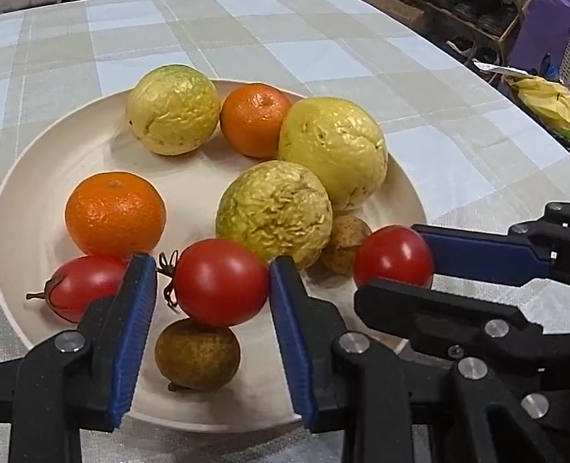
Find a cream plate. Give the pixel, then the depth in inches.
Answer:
(x=6, y=209), 6.4 in
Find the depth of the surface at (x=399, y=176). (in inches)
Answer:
8.9 in
